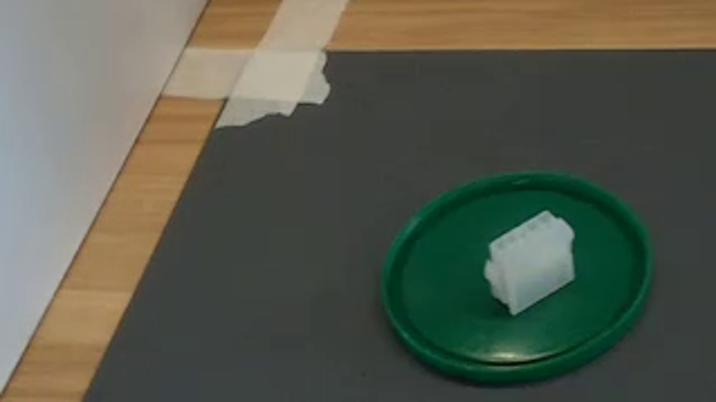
Q: Is the green lid at (434,308) small enough across to fit a 8 in opening?
A: yes
Q: Estimate the distance between the camera and the green lid at (434,308).
A: approx. 17.2 in
Q: What's the grasp width for the white terminal at (530,261)?
A: approx. 1.2 in
Q: i need the depth for the white terminal at (530,261)
A: approx. 16.7 in
Q: So how far is the white terminal at (530,261) from the green lid at (434,308)?
A: approx. 1.4 in
